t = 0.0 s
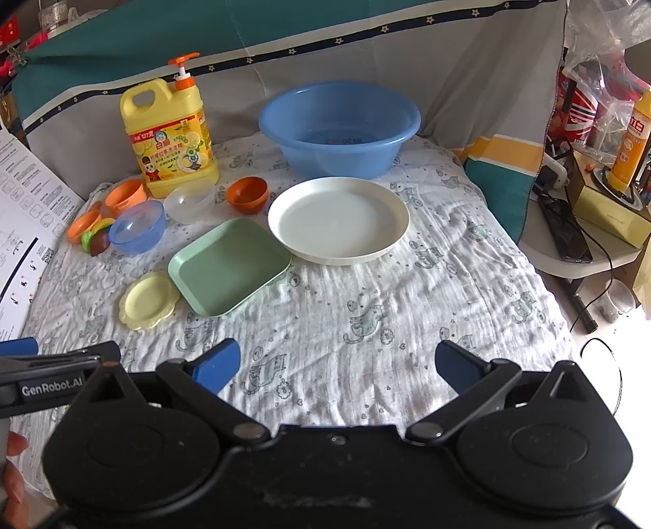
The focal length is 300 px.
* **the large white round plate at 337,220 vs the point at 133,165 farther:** the point at 133,165
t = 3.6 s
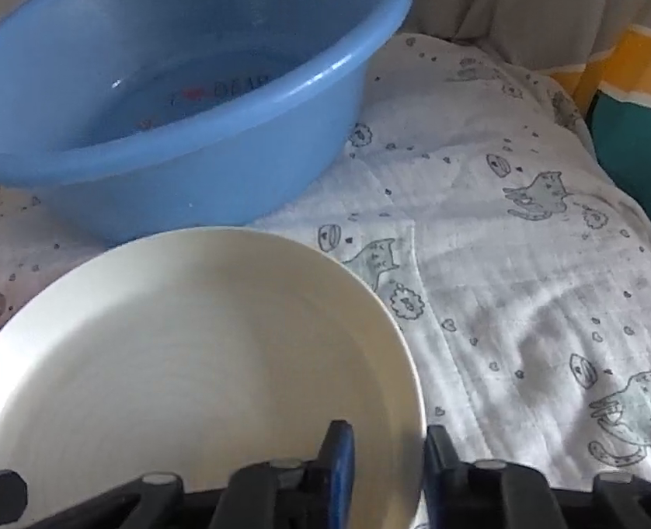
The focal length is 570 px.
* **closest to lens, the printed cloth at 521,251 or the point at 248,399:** the point at 248,399
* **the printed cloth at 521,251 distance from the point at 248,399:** 146 millimeters
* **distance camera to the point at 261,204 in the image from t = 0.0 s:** 433 millimeters
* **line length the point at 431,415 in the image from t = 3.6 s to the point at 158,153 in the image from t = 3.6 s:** 138 millimeters
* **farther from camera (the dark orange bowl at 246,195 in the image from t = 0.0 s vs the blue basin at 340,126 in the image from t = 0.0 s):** the blue basin
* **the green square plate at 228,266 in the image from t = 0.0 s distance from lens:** 376 millimeters
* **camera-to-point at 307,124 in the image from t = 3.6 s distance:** 253 millimeters
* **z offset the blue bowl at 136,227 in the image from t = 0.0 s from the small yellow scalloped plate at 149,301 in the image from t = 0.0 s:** 78 millimeters
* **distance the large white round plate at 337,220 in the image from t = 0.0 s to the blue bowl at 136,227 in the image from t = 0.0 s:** 335 millimeters
